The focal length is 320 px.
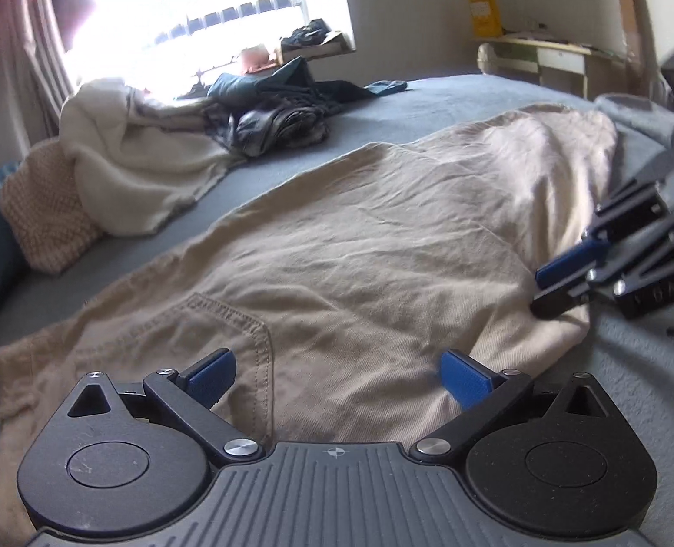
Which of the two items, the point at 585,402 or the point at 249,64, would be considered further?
the point at 249,64

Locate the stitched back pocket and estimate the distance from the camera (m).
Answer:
(232, 335), 0.188 m

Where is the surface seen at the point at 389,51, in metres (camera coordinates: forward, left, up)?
(1.463, -0.283, 1.211)

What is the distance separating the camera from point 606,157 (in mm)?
292

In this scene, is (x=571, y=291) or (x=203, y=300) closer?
(x=571, y=291)

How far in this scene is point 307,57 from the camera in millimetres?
1499

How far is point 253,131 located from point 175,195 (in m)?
0.162

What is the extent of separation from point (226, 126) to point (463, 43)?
5.629 ft

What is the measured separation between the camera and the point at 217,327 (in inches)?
7.63

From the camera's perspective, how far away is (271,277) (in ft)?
0.691

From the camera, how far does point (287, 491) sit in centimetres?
5.0

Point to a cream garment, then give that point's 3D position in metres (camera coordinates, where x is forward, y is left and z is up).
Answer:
[132,143], at (0.452, 0.353, 0.225)

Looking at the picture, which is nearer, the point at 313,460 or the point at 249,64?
the point at 313,460

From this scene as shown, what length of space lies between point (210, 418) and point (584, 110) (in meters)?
0.862

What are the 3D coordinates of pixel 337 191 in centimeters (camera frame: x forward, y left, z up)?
(28.9, -0.1, 7.4)

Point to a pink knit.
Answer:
(44, 208)

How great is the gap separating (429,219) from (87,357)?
0.278m

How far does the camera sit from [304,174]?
0.971ft

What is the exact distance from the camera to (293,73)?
23.11 inches

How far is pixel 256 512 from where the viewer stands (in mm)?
44
